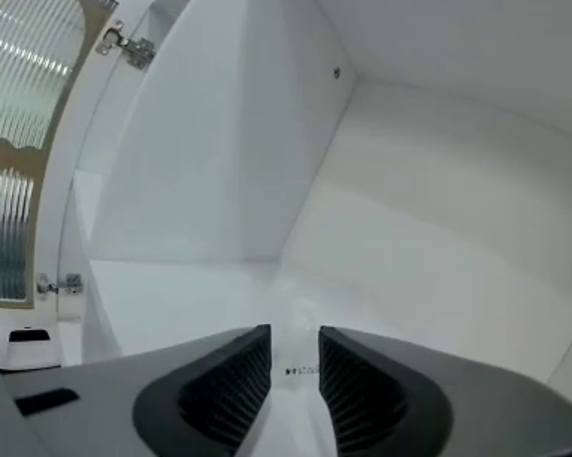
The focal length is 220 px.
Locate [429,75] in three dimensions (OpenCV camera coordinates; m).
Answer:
(0.172, -0.184, 0.210)

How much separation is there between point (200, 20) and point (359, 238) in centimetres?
26.7

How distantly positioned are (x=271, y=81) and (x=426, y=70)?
18.7cm

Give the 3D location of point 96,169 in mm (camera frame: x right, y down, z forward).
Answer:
(-324, -97, 314)

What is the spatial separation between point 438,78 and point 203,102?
0.265 meters

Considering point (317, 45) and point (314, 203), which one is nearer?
point (317, 45)

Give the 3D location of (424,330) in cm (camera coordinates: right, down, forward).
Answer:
(15.4, 11.6, 21.5)

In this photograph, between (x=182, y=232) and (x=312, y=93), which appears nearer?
(x=182, y=232)

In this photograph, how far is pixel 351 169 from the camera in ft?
0.930

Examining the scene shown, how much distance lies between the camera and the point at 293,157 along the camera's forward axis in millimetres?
261

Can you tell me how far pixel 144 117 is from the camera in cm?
13.0

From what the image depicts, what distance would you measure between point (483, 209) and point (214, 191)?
27.7 centimetres

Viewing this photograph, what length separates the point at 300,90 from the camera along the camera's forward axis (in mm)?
224

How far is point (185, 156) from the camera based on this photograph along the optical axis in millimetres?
166

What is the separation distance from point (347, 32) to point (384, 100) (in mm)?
102

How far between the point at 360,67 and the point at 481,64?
15.7 centimetres

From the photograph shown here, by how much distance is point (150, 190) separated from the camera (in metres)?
0.156

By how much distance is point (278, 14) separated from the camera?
15.9 cm

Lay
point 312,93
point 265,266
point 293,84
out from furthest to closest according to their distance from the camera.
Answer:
1. point 265,266
2. point 312,93
3. point 293,84

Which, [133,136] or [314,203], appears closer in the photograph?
[133,136]

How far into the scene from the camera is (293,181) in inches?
11.06

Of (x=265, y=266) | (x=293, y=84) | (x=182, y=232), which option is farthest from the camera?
(x=265, y=266)

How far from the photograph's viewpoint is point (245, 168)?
0.708ft
